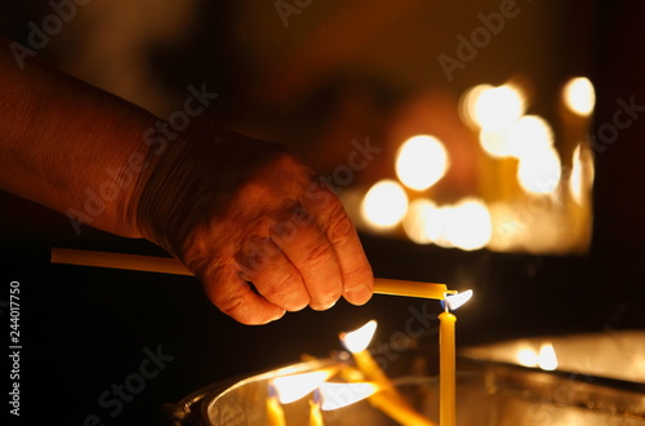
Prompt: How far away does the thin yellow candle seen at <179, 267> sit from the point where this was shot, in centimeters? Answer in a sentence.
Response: The thin yellow candle seen at <179, 267> appears at a camera distance of 57.9 cm.

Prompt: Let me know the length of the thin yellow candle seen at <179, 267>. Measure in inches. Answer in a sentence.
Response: Taking its longest dimension, the thin yellow candle seen at <179, 267> measures about 8.1 in.

